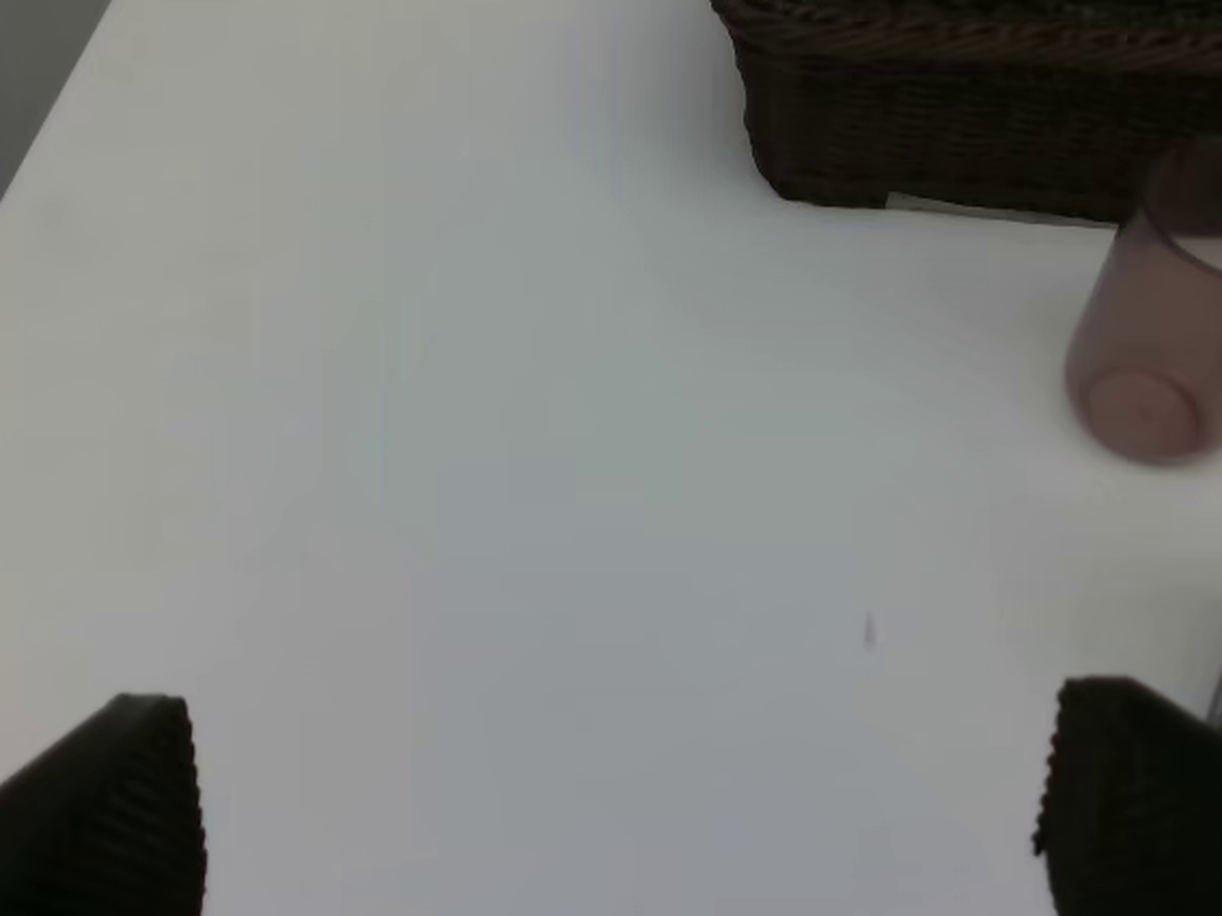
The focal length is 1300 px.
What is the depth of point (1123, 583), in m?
0.430
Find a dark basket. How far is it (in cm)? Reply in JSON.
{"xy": [960, 44], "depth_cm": 44.7}
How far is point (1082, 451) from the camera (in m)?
0.463
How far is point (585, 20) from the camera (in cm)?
61.2
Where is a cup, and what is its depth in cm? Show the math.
Location: (1167, 352)
Edges: (1165, 156), (1165, 462)
Span in the image = 462 - 156 = 306 px
Physical span ~ 10.5 cm
Depth = focal length * physical span / span in the image = 1300 * 10.5 / 306 = 44.6 cm
